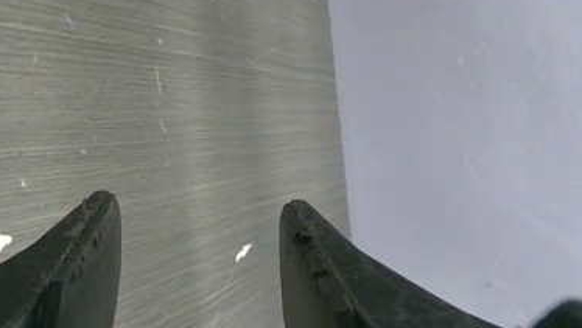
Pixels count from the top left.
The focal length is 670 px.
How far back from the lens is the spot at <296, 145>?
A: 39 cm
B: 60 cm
B
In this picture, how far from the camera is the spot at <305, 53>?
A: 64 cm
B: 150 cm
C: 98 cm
A
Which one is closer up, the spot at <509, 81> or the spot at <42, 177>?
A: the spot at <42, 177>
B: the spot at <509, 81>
A
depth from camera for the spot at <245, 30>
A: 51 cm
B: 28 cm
A
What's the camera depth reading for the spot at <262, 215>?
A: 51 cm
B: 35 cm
A
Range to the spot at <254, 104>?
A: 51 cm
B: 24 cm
A
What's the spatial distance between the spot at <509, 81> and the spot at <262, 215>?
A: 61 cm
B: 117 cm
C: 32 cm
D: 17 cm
C
